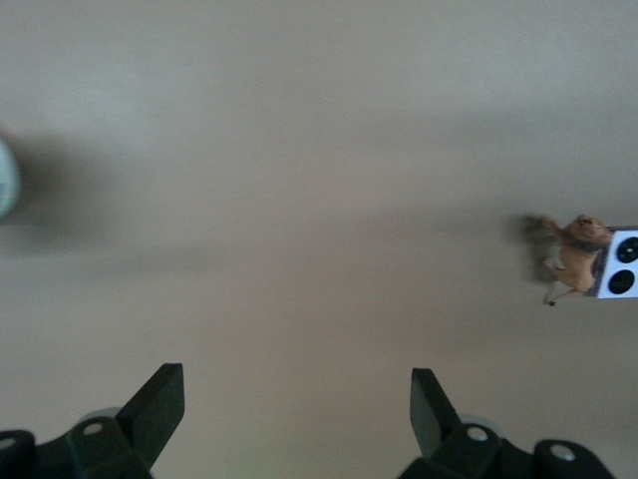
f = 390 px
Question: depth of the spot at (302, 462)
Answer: 531 millimeters

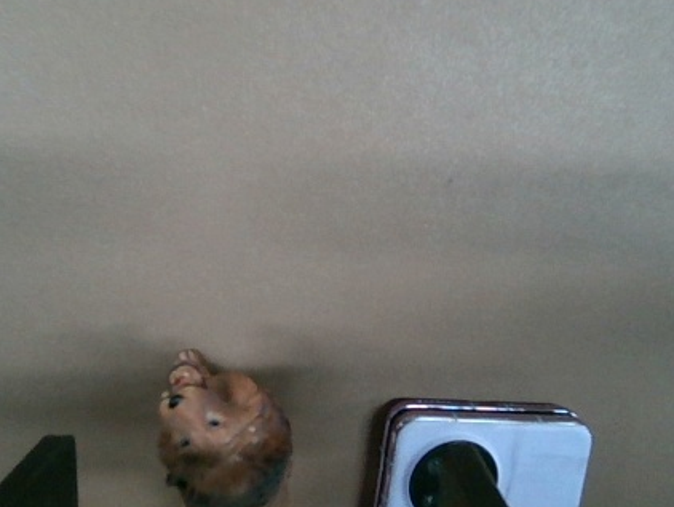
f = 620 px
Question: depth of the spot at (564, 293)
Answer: 223 millimeters

